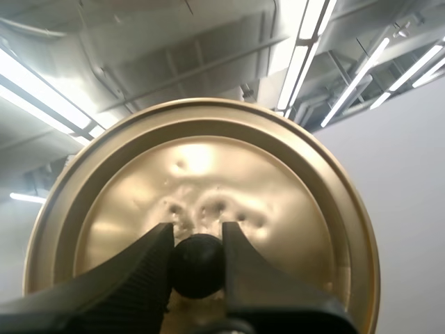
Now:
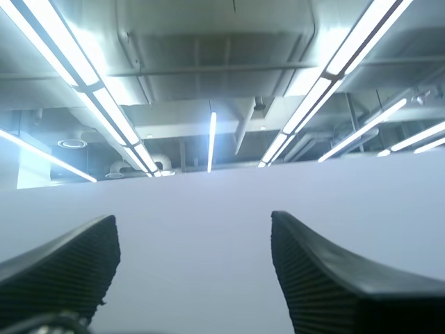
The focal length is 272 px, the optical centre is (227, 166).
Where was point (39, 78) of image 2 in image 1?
[37, 137]
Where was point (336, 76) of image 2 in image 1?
[311, 39]
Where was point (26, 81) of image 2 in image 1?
[26, 143]
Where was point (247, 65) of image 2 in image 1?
[223, 59]
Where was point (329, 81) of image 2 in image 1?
[305, 47]
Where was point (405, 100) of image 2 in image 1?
[387, 39]
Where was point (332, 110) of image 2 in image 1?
[319, 72]
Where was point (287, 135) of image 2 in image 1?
[283, 111]
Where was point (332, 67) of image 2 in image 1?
[304, 33]
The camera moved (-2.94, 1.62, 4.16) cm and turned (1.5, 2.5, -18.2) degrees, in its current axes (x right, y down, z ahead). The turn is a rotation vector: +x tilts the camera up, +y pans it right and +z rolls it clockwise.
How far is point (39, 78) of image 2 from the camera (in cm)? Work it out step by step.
Match in image 1: (37, 137)
Lens distortion: small
Without the rotation = (37, 137) rotated by (-1.5, -2.5, 18.2) degrees = (38, 82)
Shift in y = 82 - 78 = 4 px, too small to triangulate
Estimated depth ≈ 220.5 cm
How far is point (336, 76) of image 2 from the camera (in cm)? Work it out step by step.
Match in image 1: (311, 39)
Lens distortion: small
Without the rotation = (311, 39) rotated by (-1.5, -2.5, 18.2) degrees = (331, 79)
Shift in x = 331 - 336 = -5 px, too small to triangulate
Estimated depth ≈ 224.2 cm
